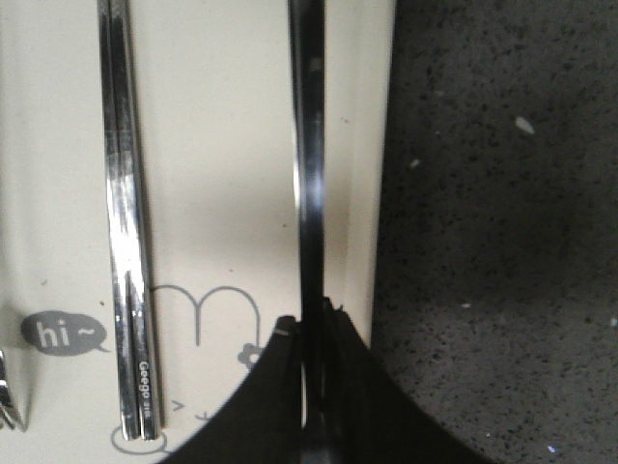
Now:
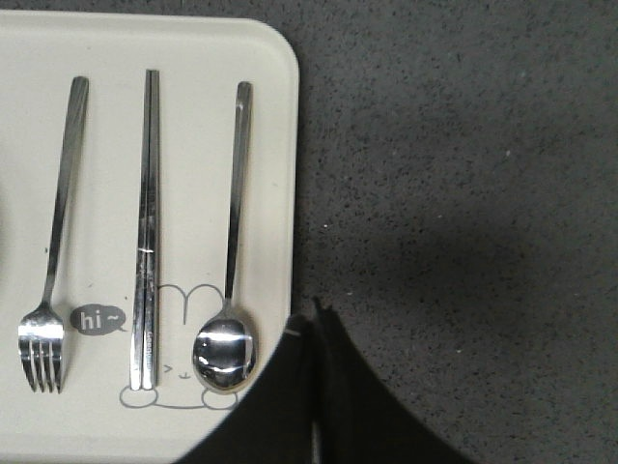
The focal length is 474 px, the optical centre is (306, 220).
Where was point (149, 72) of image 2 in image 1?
out of view
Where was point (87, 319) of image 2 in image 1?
[47, 332]
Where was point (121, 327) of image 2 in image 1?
[100, 345]
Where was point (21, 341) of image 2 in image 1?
out of view
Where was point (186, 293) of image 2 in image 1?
[198, 299]
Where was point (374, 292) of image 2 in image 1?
[505, 305]
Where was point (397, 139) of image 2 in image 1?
[586, 28]
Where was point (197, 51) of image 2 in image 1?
out of view
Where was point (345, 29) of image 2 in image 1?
out of view
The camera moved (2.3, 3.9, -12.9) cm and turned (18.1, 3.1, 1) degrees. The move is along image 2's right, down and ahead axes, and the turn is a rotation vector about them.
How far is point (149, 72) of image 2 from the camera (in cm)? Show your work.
In image 1: out of view, so can't triangulate
Depth by eye ≈ 29.5 cm
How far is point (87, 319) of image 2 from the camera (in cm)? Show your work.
In image 1: (47, 332)
Lens distortion: small
Without the rotation = (47, 332) rotated by (-18.1, -3.1, -1) degrees = (-25, 523)
Shift in y = 523 − 319 = 204 px
Pixels from centre = 523 − 220 = 303 px
Depth = (focal length × move down − pixels from centre × move ahead) / shift = (474 × 3.9 − 303 × (-12.9)) / 204 = (1848.6 − (-3908.7)) / 204 = 5757.3 / 204 = 28.2 cm
